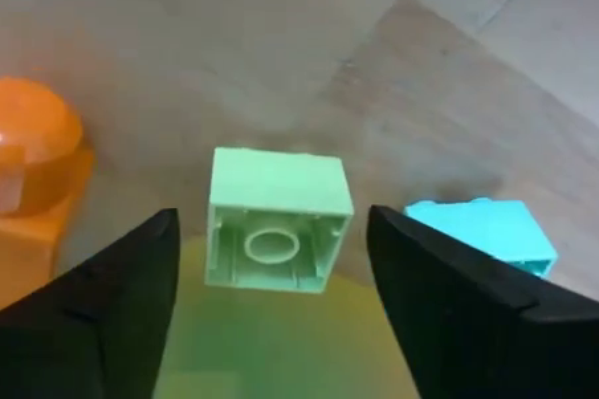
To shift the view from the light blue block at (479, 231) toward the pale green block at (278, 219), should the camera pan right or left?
left

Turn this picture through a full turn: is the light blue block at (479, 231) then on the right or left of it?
right

